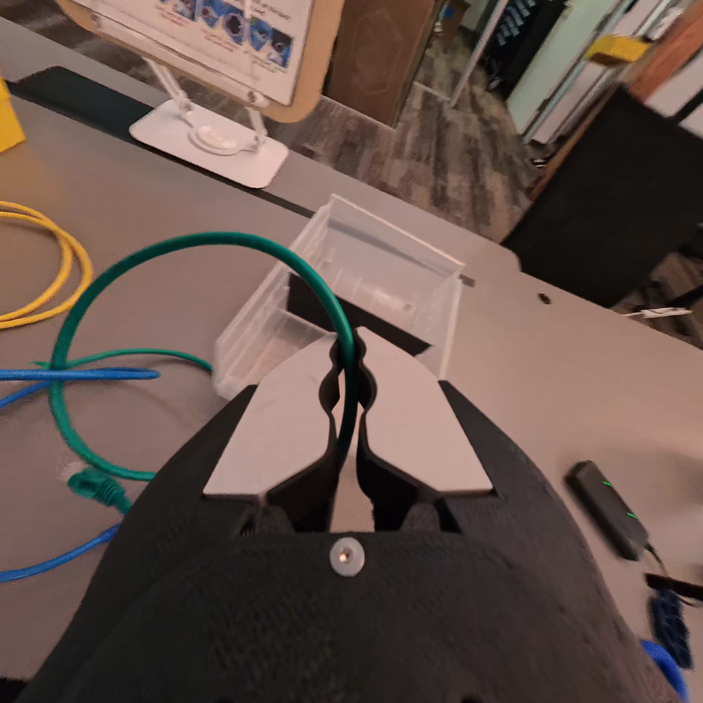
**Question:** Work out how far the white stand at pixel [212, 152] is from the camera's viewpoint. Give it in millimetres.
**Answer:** 512 mm

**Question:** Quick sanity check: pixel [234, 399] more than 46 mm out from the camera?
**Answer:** yes

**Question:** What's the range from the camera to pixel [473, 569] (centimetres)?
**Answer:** 4.9 cm

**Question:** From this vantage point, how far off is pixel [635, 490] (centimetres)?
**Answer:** 50.4 cm

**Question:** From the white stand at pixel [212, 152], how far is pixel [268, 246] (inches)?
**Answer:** 21.0 in

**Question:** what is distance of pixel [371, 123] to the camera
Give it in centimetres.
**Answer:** 238.1 cm

